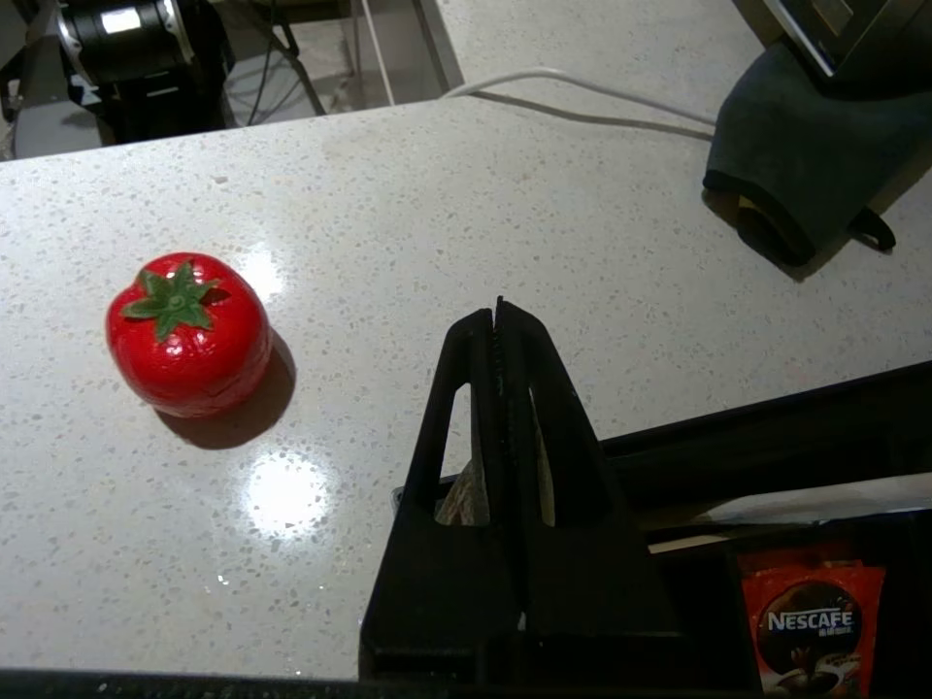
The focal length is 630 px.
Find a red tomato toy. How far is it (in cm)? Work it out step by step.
Pixel: (189, 341)
Edge pixels: (132, 284), (252, 393)
Span in the image = sqrt((252 - 132)^2 + (393 - 284)^2) = 162 px
Physical span ≈ 7.6 cm
Depth = focal length * physical span / span in the image = 630 * 7.6 / 162 = 29.6 cm
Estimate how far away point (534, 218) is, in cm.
39.7
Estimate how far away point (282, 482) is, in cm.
32.2
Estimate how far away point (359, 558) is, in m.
0.31
